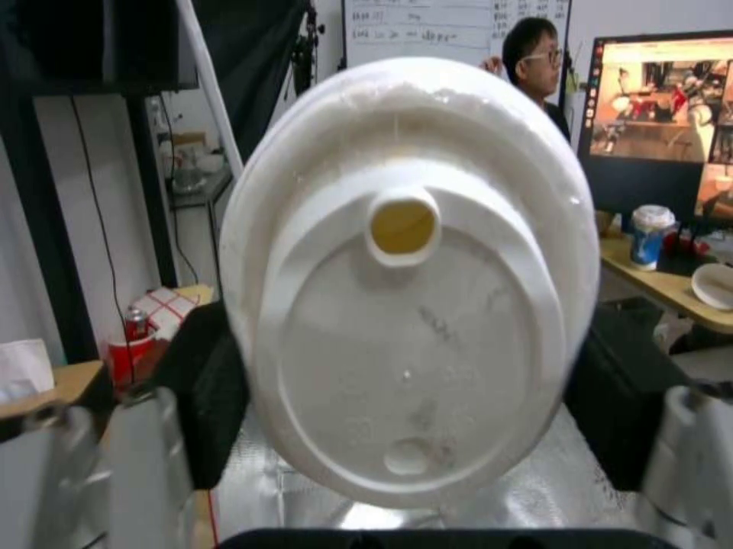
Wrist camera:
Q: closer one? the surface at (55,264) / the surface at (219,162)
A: surface at (55,264)
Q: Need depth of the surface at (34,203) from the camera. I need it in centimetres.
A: 65.0
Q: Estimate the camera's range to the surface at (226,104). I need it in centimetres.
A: 103.5
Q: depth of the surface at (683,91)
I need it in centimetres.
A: 105.2
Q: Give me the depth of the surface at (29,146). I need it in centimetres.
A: 62.7
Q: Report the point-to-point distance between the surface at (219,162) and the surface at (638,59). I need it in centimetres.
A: 194.2
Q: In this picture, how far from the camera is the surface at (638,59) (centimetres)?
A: 107.7
